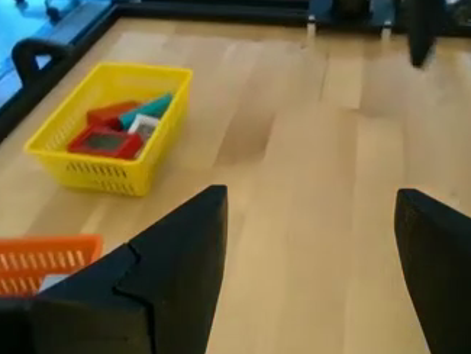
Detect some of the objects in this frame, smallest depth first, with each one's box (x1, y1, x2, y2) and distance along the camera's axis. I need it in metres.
- red plastic object: [68, 126, 143, 160]; 0.433 m
- white object: [129, 115, 159, 145]; 0.470 m
- red plastic object: [87, 102, 141, 131]; 0.487 m
- teal object: [120, 93, 172, 131]; 0.496 m
- yellow plastic basket: [25, 62, 191, 196]; 0.531 m

